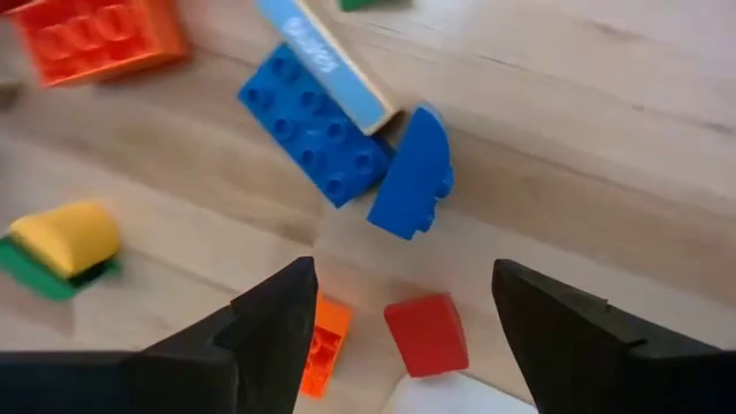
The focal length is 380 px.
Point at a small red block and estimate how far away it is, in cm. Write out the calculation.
Position in the image: (422, 320)
Opposite edges: (418, 298), (435, 374)
Apparent size = √((435 - 418)² + (374 - 298)²) = 78 px
Physical size ≈ 3.9 cm
Depth = focal length × physical size / apparent size = 380 × 3.9 / 78 = 19.0 cm
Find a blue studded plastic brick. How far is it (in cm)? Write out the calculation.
Position in the image: (338, 155)
Opposite edges: (259, 69), (368, 187)
Apparent size = √((368 - 259)² + (187 - 69)²) = 161 px
Physical size ≈ 6.4 cm
Depth = focal length × physical size / apparent size = 380 × 6.4 / 161 = 15.1 cm
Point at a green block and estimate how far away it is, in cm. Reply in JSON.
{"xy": [31, 274], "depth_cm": 19.7}
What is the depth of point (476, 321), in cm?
19.0
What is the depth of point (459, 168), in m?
0.166
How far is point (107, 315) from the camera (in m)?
0.244
